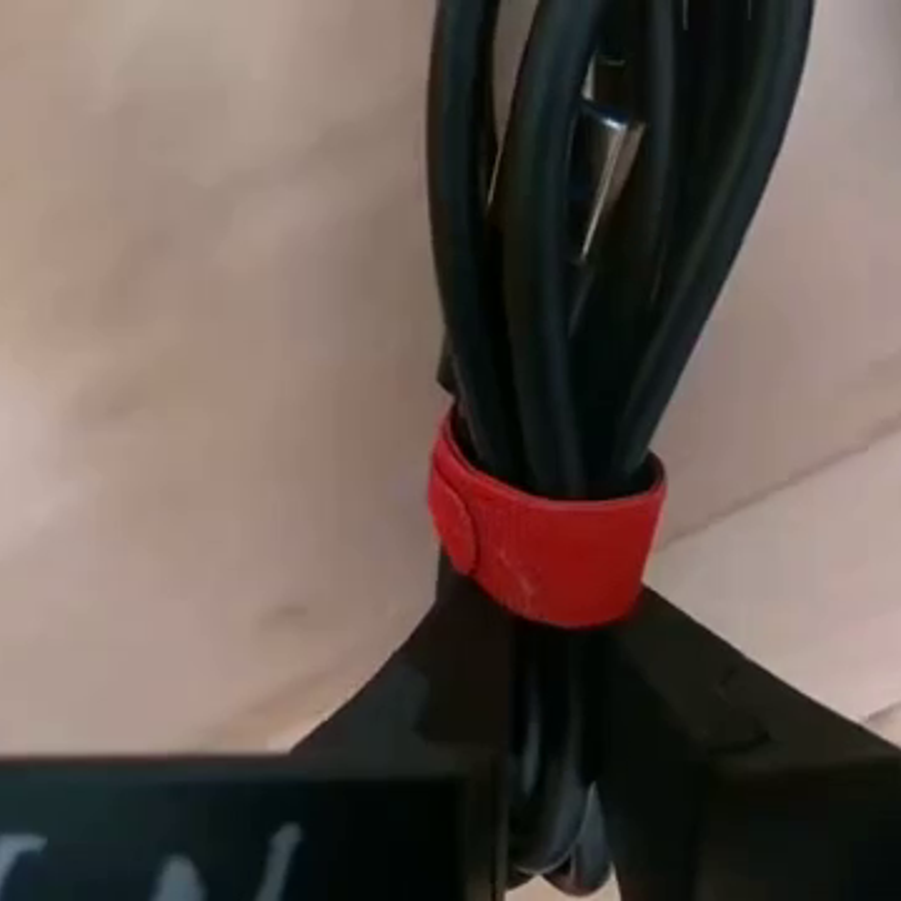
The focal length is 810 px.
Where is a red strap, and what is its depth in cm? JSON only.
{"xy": [544, 524], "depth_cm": 8.4}
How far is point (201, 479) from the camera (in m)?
0.115
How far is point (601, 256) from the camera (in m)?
0.084
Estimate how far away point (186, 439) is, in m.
0.112
